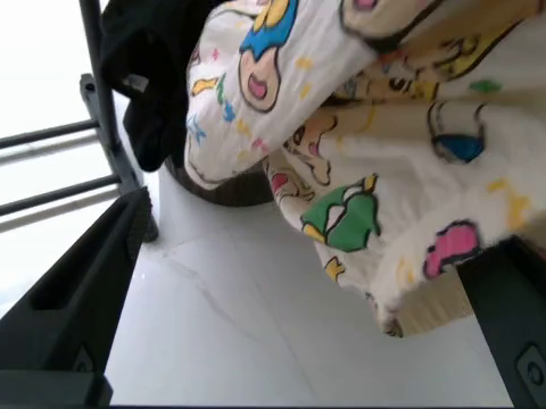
What distance is point (422, 367) from the camera at? 0.672 metres
Give the depth of point (135, 328) relative to the camera. 0.576 metres
I'm checking: point (207, 199) further than 0.3 metres from the camera? Return a boolean. true
Please tell me whether point (215, 307) or point (55, 97) is farther from the camera. point (55, 97)
What is the depth value of point (245, 325)? 0.625 metres
I want to know how far point (33, 230) is from the camera. 0.614 metres
Based on this photo, what's the distance between point (207, 199) and point (245, 325)? 0.251 metres
